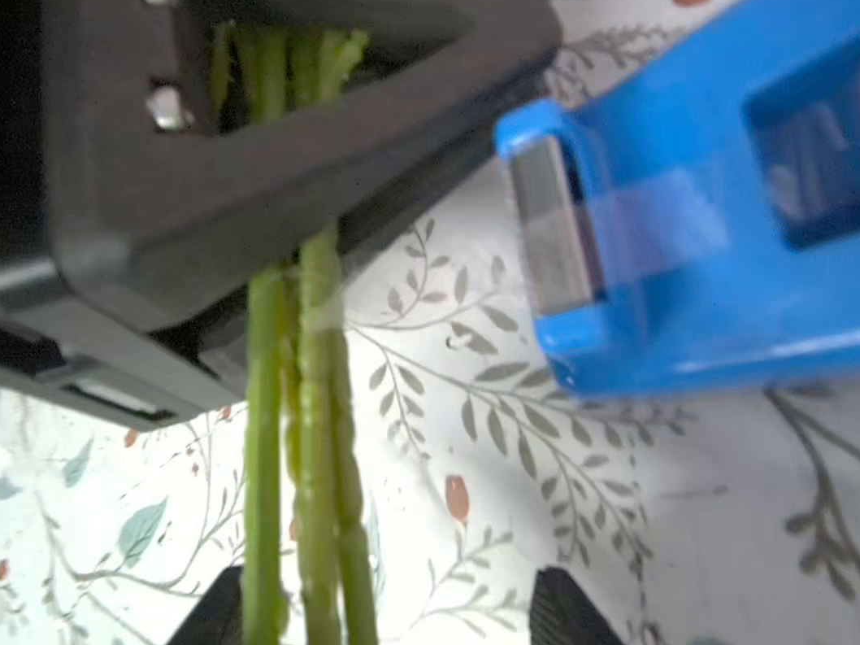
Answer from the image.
How far is the tape dispenser at (x=802, y=304) from the fingertips, broken down into sideways, up-down and forward-back? Measure in mm. Count right and down and forward as positive.
+54, -54, +3
To aim at the stems at (x=319, y=457), must I shift up or down in what my camera sees?
up
Need depth of the stems at (x=319, y=457) from the camera. Measure in mm.
83
With respect to the gripper, is the stems at (x=319, y=457) located on the left or on the right?
left
